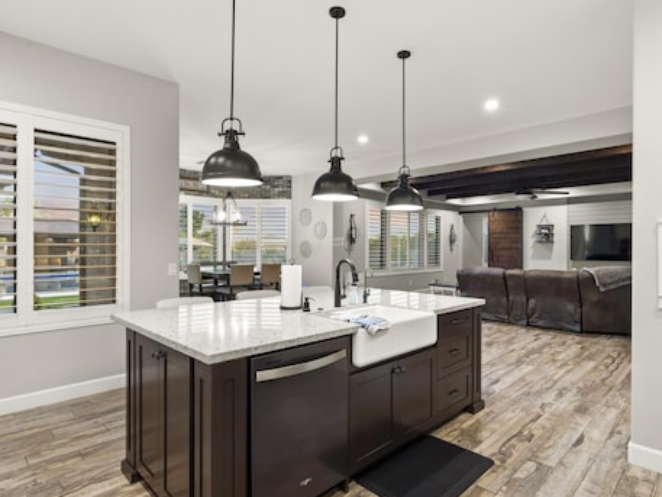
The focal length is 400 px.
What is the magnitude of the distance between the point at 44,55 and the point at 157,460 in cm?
322

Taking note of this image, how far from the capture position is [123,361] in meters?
3.72

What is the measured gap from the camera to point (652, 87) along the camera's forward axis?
2.26 meters

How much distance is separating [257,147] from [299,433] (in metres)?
5.29

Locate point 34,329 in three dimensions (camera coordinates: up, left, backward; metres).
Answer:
(-0.65, 2.36, -3.21)

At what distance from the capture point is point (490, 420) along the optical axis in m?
3.00

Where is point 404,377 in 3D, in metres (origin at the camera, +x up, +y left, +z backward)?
(-0.81, -0.46, -2.47)

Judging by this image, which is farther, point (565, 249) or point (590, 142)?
point (565, 249)

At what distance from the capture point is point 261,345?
1.66 m

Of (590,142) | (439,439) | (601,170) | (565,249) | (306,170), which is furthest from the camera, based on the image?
(565,249)

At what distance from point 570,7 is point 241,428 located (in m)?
3.23

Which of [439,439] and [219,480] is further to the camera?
[439,439]

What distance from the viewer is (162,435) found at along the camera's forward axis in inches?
75.5

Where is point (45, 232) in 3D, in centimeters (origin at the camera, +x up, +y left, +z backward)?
(12, 229, -326)

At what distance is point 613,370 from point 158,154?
5.15 m

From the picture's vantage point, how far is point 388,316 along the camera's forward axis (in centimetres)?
274

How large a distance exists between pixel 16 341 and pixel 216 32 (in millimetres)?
2833

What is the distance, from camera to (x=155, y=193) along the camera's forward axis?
3.84 meters

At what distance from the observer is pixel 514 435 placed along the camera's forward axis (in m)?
2.76

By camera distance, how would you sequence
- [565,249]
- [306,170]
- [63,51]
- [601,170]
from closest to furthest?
[63,51], [601,170], [306,170], [565,249]

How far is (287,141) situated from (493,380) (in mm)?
4281

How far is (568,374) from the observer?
4.04m

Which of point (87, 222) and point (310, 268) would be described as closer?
point (87, 222)
